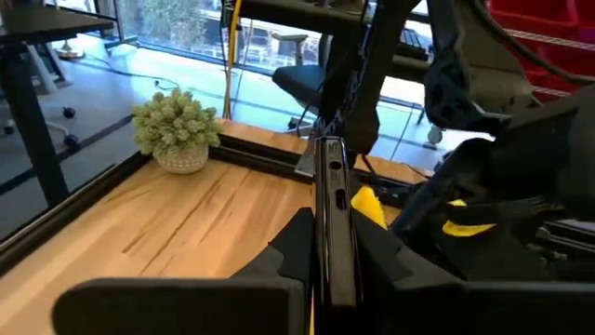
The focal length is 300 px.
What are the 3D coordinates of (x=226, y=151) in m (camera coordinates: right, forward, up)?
(-0.166, 0.676, 0.045)

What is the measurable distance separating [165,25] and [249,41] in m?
1.20

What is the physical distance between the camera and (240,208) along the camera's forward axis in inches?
21.53

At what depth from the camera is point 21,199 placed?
160.8cm

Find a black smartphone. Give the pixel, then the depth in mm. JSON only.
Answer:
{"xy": [332, 186], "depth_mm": 95}

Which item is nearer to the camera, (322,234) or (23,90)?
(322,234)

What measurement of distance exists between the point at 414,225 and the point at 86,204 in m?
0.50

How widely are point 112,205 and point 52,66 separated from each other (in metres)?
2.18

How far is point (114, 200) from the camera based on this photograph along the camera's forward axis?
50.8 cm

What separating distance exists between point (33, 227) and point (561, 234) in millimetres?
916

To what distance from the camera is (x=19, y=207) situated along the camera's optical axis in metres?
1.56

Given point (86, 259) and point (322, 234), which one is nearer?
point (322, 234)

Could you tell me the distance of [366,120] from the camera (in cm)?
51.5

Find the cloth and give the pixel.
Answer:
(366, 205)

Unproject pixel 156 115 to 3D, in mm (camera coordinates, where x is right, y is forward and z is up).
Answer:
(-248, 517, 96)

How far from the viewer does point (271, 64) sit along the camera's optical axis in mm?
3349

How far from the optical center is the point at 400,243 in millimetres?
77

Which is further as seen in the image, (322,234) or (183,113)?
(183,113)

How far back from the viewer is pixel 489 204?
0.650ft
